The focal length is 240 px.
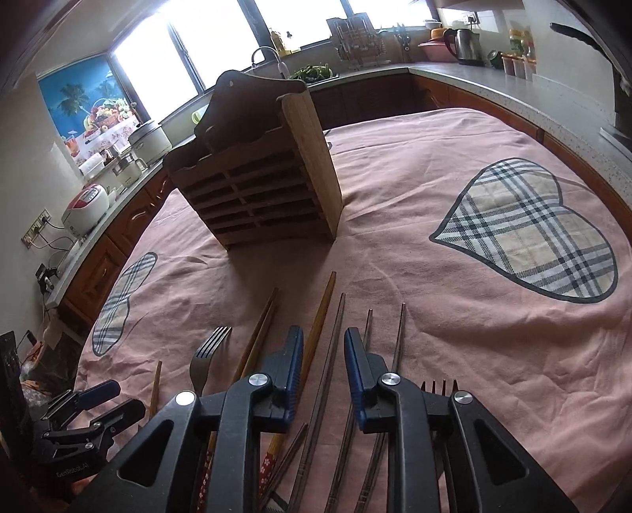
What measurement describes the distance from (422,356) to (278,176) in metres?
0.171

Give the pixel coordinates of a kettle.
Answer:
(466,47)

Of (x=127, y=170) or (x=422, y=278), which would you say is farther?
(x=127, y=170)

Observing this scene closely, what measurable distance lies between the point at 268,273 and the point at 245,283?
2.6 centimetres

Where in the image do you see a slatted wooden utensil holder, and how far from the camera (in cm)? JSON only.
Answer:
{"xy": [257, 189], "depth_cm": 20.1}

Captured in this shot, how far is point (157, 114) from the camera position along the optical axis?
155.6cm

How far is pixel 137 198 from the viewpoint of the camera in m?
0.957

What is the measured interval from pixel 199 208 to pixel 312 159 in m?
0.137

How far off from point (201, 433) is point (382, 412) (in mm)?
62

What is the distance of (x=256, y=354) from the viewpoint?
169mm

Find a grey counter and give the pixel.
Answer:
(493,82)

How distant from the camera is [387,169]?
0.279 metres

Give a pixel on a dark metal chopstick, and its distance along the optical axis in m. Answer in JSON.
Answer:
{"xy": [334, 343], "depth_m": 0.161}

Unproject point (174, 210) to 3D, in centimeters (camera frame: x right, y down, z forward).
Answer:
(-32.9, -13.5, 46.2)

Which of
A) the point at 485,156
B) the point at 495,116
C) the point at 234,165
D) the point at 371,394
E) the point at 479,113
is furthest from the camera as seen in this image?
the point at 495,116

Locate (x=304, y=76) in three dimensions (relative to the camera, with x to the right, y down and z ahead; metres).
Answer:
(-0.097, -1.111, 1.063)

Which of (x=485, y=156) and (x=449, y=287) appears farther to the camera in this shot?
(x=485, y=156)

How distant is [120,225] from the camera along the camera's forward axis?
0.853 m

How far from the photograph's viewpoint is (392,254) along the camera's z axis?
0.195m

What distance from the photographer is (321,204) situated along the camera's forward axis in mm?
204

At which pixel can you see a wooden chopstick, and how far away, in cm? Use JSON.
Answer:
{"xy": [322, 311], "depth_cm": 18.0}

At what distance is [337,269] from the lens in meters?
0.203
